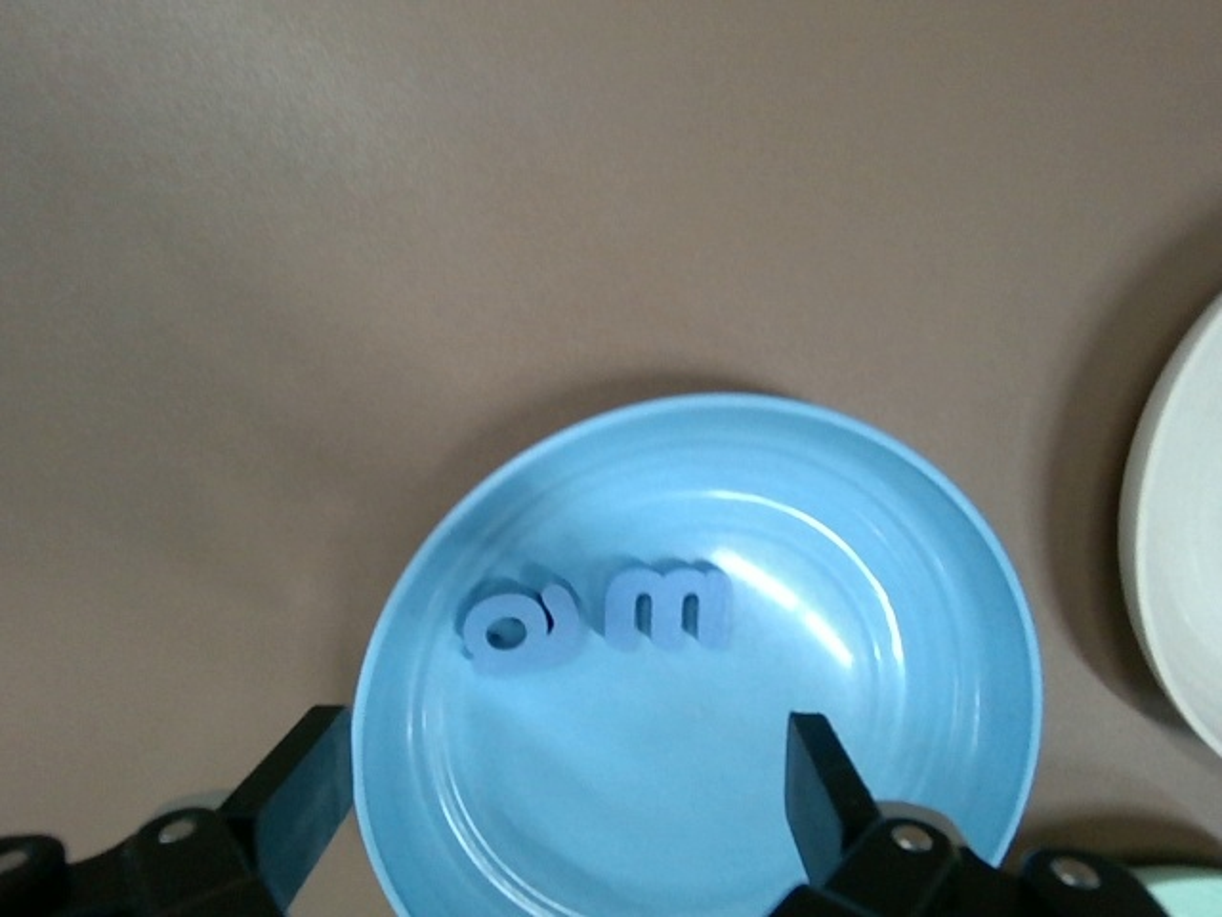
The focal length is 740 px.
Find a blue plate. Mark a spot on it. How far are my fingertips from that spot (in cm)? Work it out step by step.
Where the fingertips would meet: at (570, 746), depth: about 16.4 cm
Blue plate: at (596, 778), depth: about 22.2 cm
Forward = object depth - fingertip depth = 22.2 - 16.4 = 5.8 cm
Right of the fingertips: about 0.4 cm
Down from the fingertips: about 3.2 cm
Distance = sqrt(forward^2 + right^2 + down^2) = sqrt(5.8^2 + 0.4^2 + 3.2^2) = 6.6 cm
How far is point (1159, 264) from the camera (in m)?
0.230
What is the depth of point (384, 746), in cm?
19.9
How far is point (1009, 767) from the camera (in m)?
0.219
